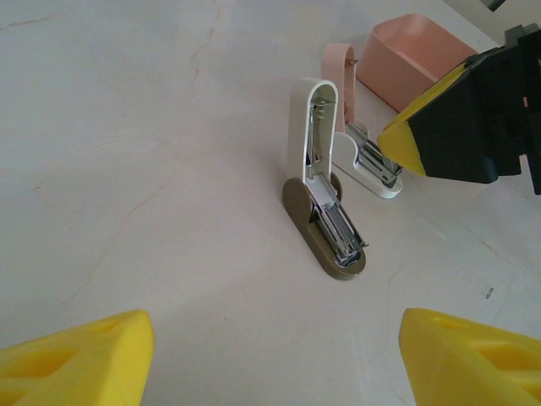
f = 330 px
Prompt: Which lies at the greater depth: the surface at (286, 281) or the surface at (447, 289)?
Response: The surface at (447, 289)

Prompt: The white-lidded stapler at (321, 229) further away than the surface at (396, 189)?
Response: No

Prompt: What's the distance to the desk at (127, 170) from the camera position?
Response: 18.5 cm

Prompt: camera to the surface at (156, 185) distance pls
Response: 18.6 cm

Prompt: The surface at (132, 208) is how far from the camera?
Response: 17.3 cm

